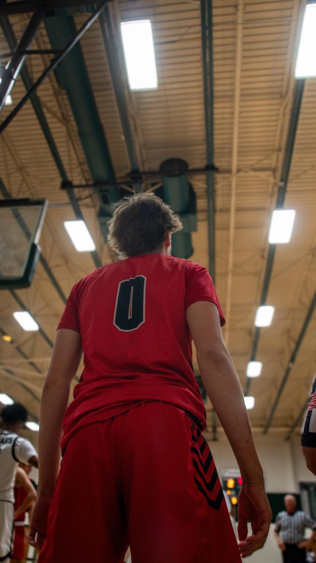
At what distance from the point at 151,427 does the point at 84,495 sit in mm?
260

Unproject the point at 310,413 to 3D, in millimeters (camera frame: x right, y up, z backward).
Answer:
(583, -502, -1672)

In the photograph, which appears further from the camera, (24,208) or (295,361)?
(295,361)

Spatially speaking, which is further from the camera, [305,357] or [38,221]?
[305,357]

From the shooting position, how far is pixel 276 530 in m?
9.66

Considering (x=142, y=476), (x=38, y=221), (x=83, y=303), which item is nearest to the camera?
(x=142, y=476)

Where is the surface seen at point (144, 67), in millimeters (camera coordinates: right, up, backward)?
(-210, 3419, -7020)

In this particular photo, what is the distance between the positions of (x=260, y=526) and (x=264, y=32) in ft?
25.1

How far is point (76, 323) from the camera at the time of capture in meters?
1.82

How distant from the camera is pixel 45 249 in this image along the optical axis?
11.7 m

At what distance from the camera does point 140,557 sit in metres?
1.13

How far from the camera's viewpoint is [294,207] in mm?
10453

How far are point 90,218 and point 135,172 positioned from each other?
103 inches

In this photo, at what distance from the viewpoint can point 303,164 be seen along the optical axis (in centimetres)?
929

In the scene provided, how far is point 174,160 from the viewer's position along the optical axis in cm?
918

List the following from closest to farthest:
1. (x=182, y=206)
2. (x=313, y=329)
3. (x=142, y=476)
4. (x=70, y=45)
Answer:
(x=142, y=476) → (x=70, y=45) → (x=182, y=206) → (x=313, y=329)

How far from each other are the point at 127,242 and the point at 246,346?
1491 cm

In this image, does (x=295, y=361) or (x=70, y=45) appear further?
(x=295, y=361)

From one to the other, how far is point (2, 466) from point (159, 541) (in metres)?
3.15

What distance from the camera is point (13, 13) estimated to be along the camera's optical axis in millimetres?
5176

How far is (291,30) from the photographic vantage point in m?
7.06

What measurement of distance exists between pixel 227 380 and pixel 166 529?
496 mm

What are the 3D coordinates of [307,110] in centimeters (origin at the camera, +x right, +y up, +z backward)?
(280, 319, -818)
